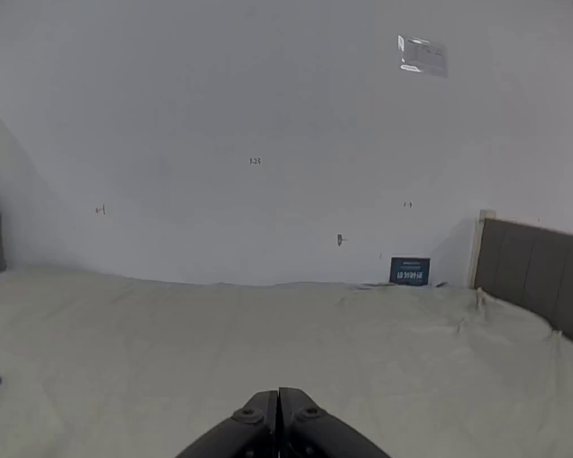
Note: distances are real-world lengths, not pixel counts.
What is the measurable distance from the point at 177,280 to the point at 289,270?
451 mm

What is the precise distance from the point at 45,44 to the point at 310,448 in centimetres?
181.2

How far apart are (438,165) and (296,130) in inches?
23.21

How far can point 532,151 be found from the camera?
1.20m

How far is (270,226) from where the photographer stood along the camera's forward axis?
47.75 inches

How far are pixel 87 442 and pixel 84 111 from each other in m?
1.28

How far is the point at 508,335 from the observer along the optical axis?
69.1 cm

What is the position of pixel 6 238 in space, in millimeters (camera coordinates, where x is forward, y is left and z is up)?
(1178, 1371, -14)

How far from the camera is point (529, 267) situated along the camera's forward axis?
2.696 ft

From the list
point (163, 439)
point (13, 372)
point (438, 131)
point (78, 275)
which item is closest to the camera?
point (163, 439)

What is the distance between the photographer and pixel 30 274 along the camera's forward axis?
101.1 centimetres

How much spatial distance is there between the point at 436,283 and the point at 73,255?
5.170ft

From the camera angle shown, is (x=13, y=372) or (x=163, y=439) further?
(x=13, y=372)

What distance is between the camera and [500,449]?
0.34m

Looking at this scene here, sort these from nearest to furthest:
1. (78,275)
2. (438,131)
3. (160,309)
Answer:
(160,309)
(78,275)
(438,131)

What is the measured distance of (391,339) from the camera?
0.72 m

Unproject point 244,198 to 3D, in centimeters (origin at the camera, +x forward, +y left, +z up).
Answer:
(119.9, 15.9, 11.8)

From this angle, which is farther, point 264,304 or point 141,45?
point 141,45

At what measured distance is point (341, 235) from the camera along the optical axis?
48.24 inches

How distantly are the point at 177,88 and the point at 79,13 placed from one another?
28.02 inches

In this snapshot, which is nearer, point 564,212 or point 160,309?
point 160,309

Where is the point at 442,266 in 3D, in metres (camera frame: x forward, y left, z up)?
(1.250, -0.659, -0.149)

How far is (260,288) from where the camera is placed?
112.2 cm
